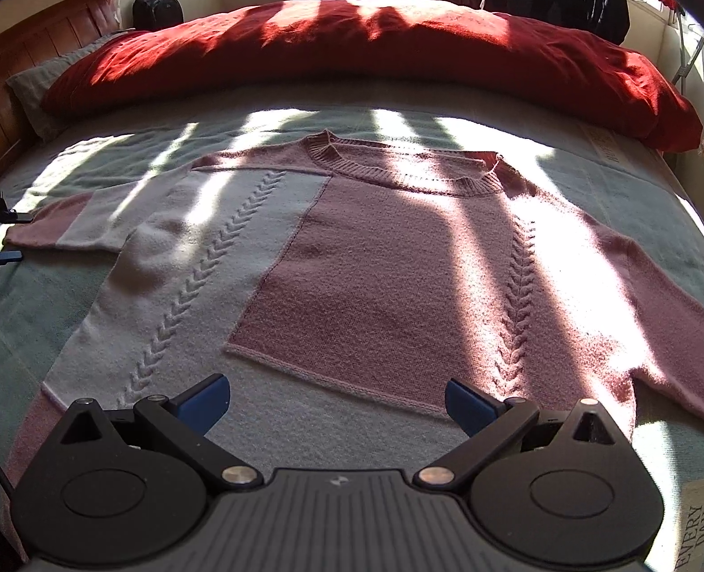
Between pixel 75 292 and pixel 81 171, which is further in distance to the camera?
pixel 81 171

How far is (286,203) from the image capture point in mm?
288

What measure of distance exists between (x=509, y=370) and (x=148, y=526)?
0.197 meters

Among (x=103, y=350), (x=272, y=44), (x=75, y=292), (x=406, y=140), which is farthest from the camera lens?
(x=272, y=44)

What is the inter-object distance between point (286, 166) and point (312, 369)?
0.231m

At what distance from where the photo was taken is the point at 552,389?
0.570 feet

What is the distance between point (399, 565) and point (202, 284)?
0.776ft

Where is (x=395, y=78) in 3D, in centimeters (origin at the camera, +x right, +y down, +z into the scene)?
(7.9, -36.8, 50.5)

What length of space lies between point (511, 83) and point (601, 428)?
586mm

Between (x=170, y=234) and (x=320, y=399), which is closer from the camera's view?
(x=320, y=399)

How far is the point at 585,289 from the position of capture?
219mm

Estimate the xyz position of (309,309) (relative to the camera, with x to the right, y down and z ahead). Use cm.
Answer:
(-2.7, 1.5, 21.4)

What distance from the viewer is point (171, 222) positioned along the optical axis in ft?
0.917

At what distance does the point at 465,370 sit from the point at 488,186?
0.192 metres

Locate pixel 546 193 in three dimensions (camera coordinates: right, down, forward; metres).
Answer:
(0.200, -0.096, 0.291)

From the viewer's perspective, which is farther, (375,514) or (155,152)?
(155,152)

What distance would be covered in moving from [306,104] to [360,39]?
164mm

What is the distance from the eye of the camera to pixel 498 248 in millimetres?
245

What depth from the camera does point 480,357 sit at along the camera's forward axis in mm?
190

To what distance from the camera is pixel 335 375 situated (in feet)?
0.616

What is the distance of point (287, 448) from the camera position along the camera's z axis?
0.536 feet

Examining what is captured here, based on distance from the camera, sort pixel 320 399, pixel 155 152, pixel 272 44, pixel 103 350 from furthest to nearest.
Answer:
pixel 272 44 > pixel 155 152 > pixel 103 350 > pixel 320 399

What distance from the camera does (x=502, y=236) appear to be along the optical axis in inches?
10.02
